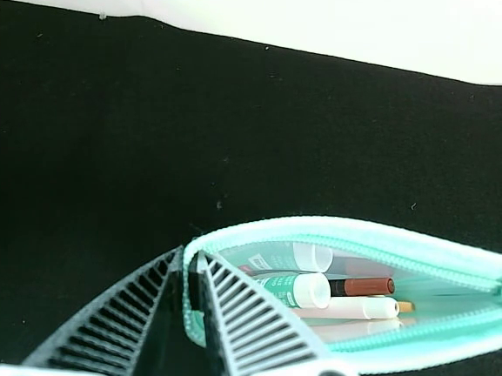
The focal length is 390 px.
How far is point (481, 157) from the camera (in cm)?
29.1
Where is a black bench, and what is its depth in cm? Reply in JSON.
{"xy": [120, 124], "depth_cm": 26.8}
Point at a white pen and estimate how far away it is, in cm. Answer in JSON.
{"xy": [347, 308], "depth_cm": 16.8}
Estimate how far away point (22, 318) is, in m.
0.24
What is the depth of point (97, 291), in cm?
24.9
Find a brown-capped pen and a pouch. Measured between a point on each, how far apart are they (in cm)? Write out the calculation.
Brown-capped pen: at (363, 285), depth ~ 17.2 cm
Pouch: at (432, 246), depth ~ 14.6 cm
Difference in the image plane ~ 2.6 cm
Depth difference = 17.2 - 14.6 = 2.6 cm
Distance = sqrt(difference in the image plane**2 + depth difference**2) = sqrt(2.6**2 + 2.6**2) = 3.7 cm
